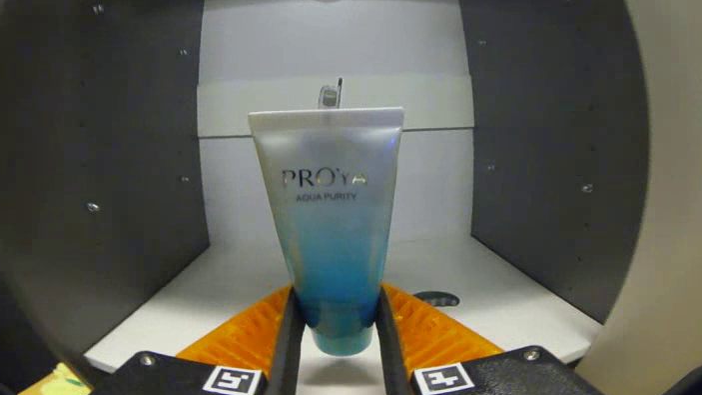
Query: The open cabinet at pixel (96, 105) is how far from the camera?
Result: Approximately 176 mm.
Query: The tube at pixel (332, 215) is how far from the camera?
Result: Approximately 101 mm.
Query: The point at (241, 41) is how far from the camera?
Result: Approximately 351 mm.
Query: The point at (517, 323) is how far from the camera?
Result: Approximately 208 mm.
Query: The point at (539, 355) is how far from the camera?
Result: Approximately 72 mm.
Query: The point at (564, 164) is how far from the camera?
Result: Approximately 221 mm.
